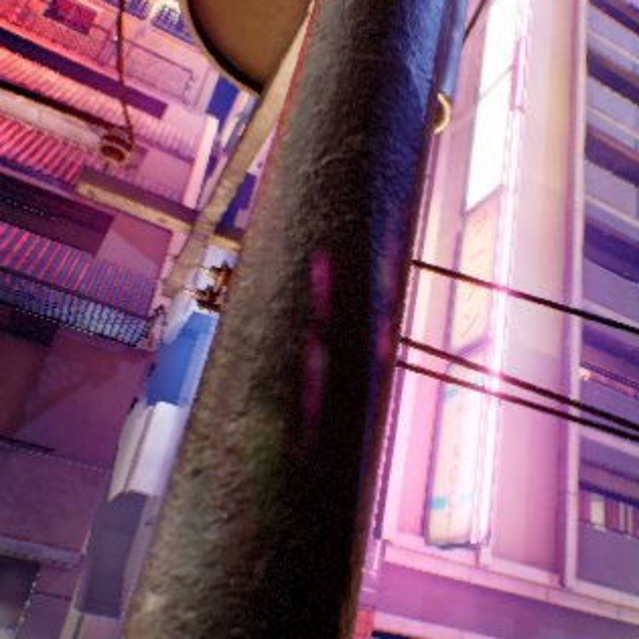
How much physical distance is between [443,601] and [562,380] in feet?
18.0

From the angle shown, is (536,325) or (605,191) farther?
(605,191)

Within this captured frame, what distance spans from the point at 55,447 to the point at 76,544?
4.32ft

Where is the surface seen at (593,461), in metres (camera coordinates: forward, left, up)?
(13.57, -5.88, -3.03)

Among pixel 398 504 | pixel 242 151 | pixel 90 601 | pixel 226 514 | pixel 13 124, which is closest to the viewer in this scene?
pixel 226 514

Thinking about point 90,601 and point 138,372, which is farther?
point 90,601

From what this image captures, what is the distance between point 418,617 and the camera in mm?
11005

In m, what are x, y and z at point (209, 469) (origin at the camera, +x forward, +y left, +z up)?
(0.58, 0.10, -0.13)

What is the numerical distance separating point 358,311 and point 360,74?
32 centimetres

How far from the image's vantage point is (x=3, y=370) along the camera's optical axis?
33.5 ft

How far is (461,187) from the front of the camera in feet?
48.8

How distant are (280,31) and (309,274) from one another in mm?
1816

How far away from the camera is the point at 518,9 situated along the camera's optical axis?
15.3 meters

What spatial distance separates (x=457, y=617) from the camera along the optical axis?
11.3m

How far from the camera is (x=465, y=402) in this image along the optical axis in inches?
449

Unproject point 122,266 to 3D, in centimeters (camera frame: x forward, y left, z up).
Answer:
(1128, 332, 90)

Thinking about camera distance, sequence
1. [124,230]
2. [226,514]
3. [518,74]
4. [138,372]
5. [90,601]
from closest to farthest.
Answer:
[226,514], [138,372], [124,230], [518,74], [90,601]

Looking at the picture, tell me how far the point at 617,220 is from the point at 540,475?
757 centimetres

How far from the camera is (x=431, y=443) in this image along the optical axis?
12.2 meters

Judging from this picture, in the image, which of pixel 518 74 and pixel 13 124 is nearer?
pixel 13 124

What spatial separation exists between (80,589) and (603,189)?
1675 cm

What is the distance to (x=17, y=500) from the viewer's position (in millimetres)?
8514

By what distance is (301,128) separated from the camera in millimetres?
763
